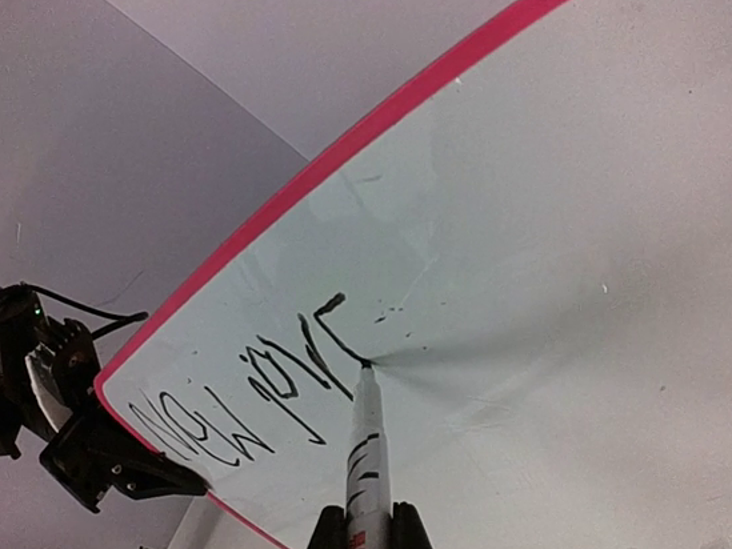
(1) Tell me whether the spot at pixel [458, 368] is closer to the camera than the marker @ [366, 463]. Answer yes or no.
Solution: no
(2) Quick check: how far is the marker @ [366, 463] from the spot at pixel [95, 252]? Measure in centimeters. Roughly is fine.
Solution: approx. 67cm
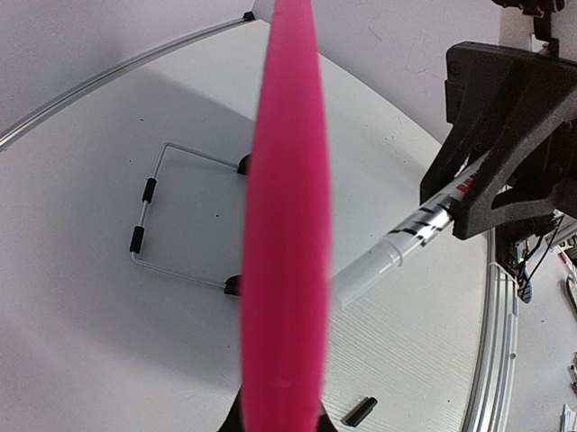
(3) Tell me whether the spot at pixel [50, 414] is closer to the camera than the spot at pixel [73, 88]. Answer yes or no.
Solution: yes
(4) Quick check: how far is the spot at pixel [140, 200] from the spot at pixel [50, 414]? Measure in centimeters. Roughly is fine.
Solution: approx. 24cm
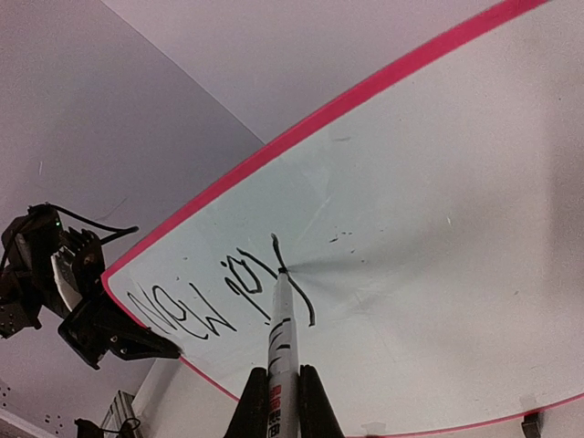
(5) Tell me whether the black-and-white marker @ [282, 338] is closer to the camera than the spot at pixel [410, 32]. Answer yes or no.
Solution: yes
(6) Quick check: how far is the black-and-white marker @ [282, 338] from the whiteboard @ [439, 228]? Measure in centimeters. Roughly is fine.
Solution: approx. 7cm
